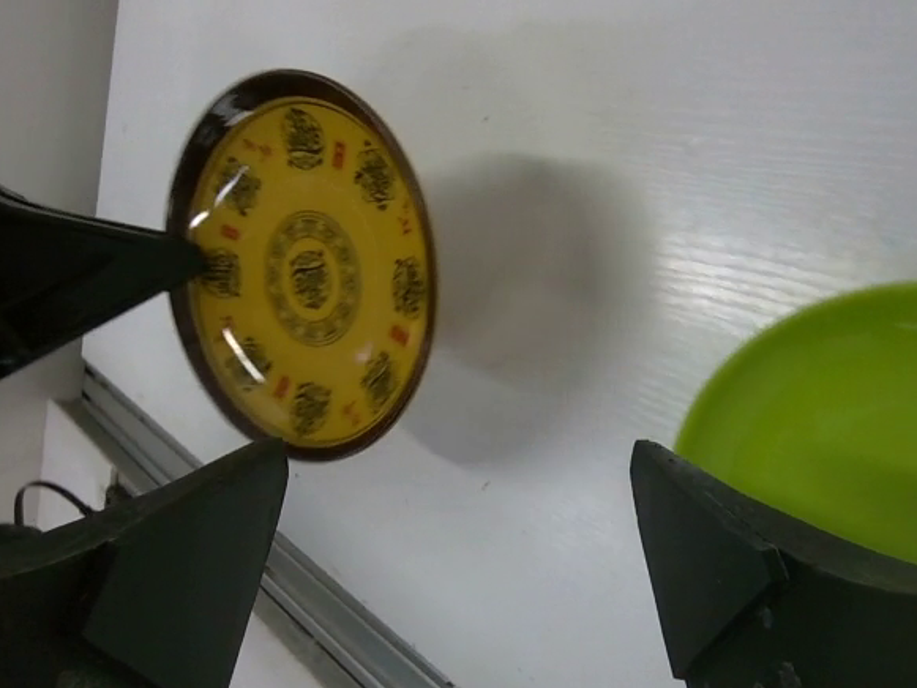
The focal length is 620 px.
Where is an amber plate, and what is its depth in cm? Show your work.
Location: (305, 322)
Opposite edges: (294, 72), (311, 458)
Apparent size = √((311 - 294)² + (458 - 72)²) = 386 px
Physical size ≈ 14.9 cm
Depth = focal length · physical size / apparent size = 620 · 14.9 / 386 = 23.9 cm
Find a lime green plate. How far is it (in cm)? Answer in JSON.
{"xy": [835, 418], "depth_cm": 20.4}
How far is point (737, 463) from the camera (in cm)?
22.4
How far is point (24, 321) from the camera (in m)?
0.253
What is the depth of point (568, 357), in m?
0.273
